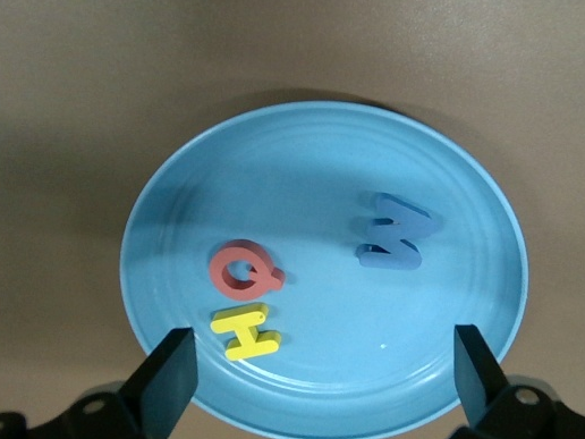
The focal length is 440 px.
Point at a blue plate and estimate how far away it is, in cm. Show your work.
Position in the image: (286, 176)
Endpoints: (121, 271), (526, 271)
Span in the image = 526 - 121 = 405 px
Physical span ≈ 19.3 cm
Depth = focal length · physical span / span in the image = 440 · 19.3 / 405 = 21.0 cm
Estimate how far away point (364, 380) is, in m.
0.254
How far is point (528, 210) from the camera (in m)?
0.225
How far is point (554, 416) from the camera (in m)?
0.098
